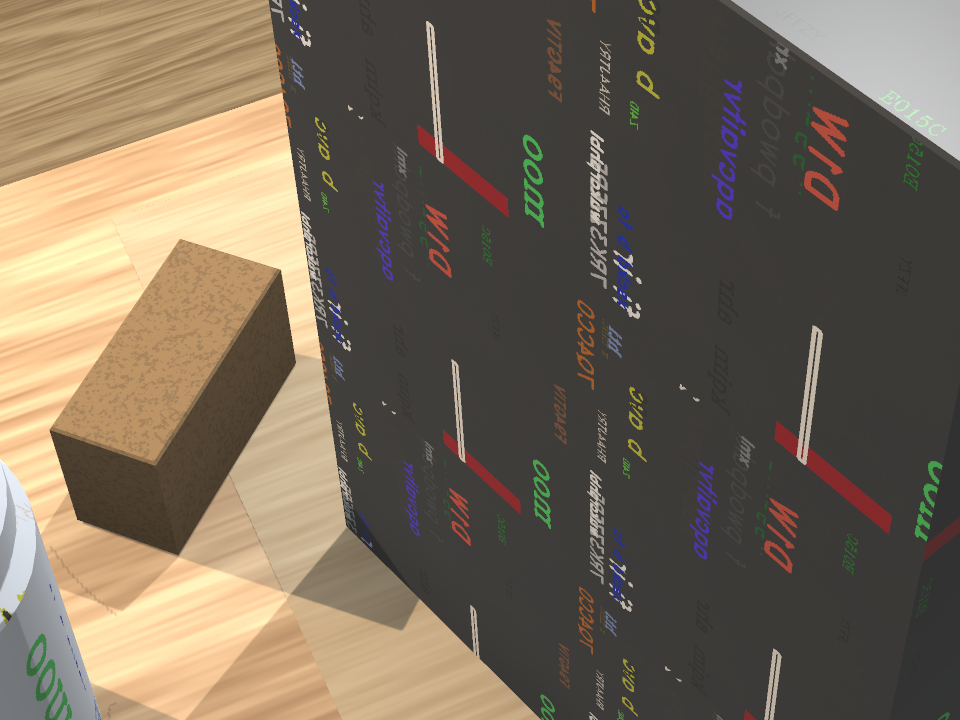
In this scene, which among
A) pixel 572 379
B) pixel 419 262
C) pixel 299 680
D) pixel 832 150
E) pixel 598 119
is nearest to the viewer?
pixel 832 150

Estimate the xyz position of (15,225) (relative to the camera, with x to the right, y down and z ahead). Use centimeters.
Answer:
(-15.8, -4.6, 75.2)

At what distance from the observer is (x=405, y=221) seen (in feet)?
1.677

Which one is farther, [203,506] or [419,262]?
[203,506]

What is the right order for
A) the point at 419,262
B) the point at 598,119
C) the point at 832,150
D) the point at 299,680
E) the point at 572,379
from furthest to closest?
the point at 299,680 > the point at 419,262 > the point at 572,379 > the point at 598,119 > the point at 832,150

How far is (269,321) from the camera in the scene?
0.677 m

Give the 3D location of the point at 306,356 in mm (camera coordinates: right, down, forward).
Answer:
(-56, -1, 711)

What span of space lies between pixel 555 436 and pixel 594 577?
45mm

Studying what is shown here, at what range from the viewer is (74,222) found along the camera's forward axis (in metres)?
0.752

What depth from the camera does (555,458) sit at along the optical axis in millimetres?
517

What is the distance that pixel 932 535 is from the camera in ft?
1.326

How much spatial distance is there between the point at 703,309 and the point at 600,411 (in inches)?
2.60

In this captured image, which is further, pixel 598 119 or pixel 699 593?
pixel 699 593

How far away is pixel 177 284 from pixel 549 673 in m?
0.170

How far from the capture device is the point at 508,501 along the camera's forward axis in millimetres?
554

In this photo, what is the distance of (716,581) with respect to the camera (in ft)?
1.586

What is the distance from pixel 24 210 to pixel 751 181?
0.424m

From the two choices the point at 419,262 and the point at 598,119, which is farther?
the point at 419,262

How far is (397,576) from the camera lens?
2.148ft

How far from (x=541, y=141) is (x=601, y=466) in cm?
9.2

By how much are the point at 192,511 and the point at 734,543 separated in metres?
0.241

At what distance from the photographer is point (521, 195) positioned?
1.501ft

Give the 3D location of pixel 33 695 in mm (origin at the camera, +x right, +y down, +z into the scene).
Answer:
(-110, 83, 546)
